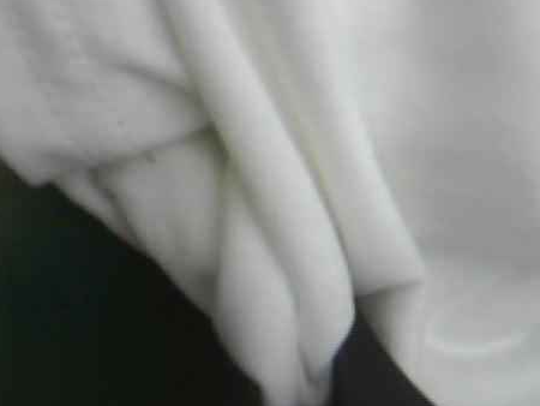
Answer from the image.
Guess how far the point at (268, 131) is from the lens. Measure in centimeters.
Depth: 9.0 centimeters.
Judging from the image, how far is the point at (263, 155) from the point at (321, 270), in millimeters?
About 20 millimeters, straight-line.
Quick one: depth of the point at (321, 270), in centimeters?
That's 9.2 centimeters.
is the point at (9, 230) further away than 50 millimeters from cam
Yes.
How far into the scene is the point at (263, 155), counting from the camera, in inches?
3.6 inches from the camera.
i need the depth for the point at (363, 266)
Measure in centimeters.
Estimated at 10.2 centimeters.
